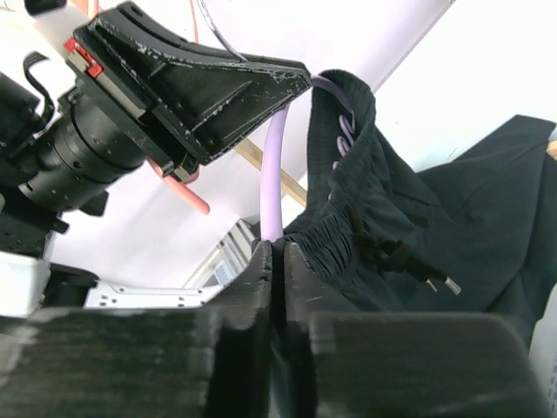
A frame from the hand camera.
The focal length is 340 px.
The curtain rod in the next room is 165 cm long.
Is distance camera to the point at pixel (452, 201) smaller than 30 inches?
Yes.
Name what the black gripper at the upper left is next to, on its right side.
Dark fabric
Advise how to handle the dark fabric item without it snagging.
Lift it gently, keeping it clear of hooks
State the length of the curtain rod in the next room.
165 cm
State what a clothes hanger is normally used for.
Hanging up clothes
